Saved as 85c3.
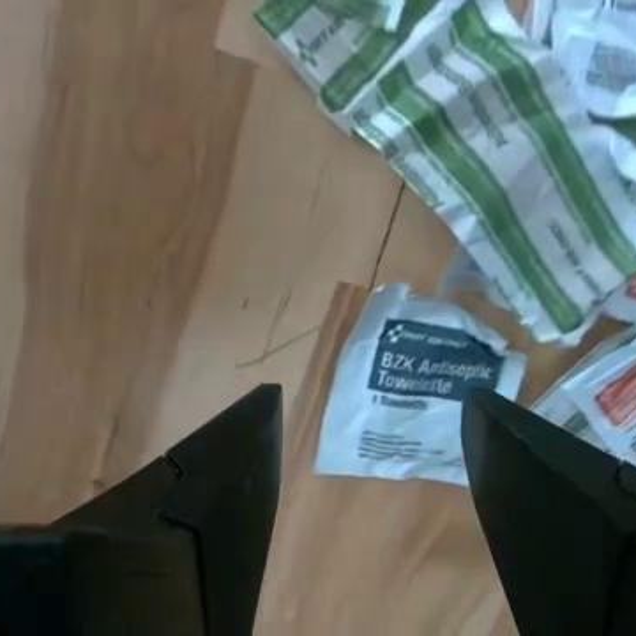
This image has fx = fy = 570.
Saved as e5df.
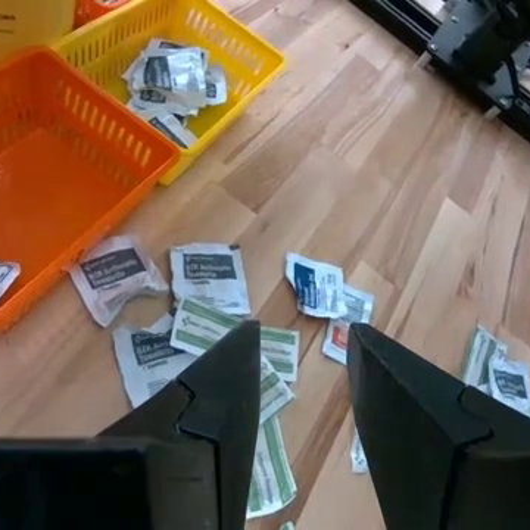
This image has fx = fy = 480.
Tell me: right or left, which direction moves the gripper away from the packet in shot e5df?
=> right
